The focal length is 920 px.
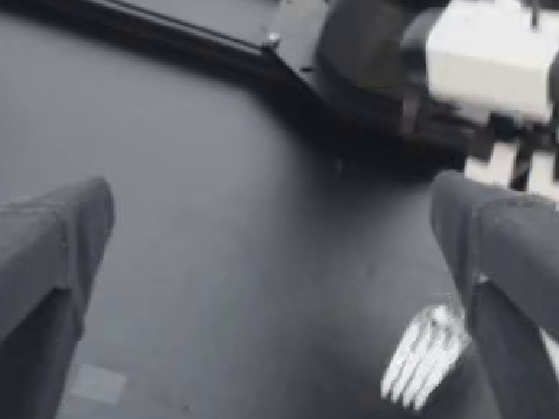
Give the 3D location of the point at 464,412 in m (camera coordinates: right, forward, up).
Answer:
(0.097, 0.489, -0.106)

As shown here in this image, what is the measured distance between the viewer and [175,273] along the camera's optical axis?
20.18 inches

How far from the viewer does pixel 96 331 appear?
0.467 metres

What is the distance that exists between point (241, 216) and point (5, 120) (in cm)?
16.0

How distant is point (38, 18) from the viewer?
0.671m

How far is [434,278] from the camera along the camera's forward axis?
0.565m

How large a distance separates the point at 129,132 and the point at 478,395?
271mm

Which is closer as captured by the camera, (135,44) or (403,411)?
(403,411)

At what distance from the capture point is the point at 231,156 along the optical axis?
60.6 cm

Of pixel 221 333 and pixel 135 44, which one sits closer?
pixel 221 333

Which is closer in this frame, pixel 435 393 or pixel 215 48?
pixel 435 393

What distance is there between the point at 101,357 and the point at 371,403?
138 millimetres

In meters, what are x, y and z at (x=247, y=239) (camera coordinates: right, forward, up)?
(-0.019, 0.548, -0.017)

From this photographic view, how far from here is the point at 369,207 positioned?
602 mm

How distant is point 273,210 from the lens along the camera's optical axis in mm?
576

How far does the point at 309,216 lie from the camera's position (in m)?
0.581

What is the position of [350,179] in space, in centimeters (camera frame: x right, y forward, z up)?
(4.8, 62.0, 2.0)

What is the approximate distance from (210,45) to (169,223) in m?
0.196

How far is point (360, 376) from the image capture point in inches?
19.31

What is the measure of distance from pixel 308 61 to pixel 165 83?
110 mm

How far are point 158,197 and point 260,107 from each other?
135mm
